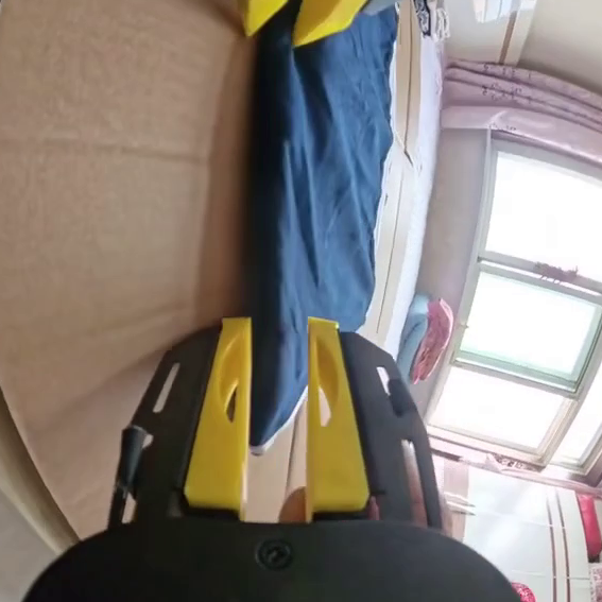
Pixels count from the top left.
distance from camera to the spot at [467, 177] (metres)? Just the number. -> 2.74
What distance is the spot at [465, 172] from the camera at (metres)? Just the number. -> 2.73
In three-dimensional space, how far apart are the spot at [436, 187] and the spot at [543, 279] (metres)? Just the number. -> 1.61
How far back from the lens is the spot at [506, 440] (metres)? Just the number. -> 3.14
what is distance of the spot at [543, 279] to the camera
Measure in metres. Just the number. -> 2.78
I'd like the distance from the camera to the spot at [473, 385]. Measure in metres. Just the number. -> 3.28
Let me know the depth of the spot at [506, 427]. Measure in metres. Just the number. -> 3.14
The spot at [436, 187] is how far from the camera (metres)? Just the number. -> 2.88
